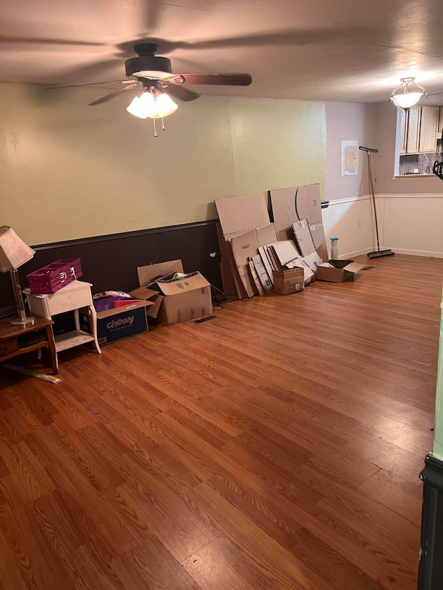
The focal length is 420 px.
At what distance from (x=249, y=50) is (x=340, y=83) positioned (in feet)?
6.60

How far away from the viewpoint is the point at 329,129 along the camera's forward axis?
6078 millimetres

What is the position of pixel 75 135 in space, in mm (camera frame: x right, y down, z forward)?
(-1340, -1463, 3842)

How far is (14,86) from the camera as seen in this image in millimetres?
3455

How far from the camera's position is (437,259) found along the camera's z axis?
637 centimetres

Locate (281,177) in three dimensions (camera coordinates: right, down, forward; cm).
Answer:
(79, -156, 557)

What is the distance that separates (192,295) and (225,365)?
1.25 m

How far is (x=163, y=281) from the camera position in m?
4.32

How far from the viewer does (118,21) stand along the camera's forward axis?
2.13 metres

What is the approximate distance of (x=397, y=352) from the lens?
3320 millimetres

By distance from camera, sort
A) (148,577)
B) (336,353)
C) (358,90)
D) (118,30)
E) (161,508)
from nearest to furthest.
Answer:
1. (148,577)
2. (161,508)
3. (118,30)
4. (336,353)
5. (358,90)

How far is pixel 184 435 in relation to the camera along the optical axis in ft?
8.00

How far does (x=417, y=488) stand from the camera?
1.91 m

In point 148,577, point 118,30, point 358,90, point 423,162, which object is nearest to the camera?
point 148,577

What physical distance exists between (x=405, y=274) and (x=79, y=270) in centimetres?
417

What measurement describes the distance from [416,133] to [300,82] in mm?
3637

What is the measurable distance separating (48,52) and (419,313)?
149 inches

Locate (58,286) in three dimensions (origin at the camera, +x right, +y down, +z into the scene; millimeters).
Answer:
(-1289, -71, 3318)

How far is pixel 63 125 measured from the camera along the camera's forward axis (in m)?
3.76

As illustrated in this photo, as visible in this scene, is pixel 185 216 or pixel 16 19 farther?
pixel 185 216

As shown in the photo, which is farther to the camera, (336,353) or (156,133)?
(156,133)

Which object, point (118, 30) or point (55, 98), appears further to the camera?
point (55, 98)

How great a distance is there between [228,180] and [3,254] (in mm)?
2846
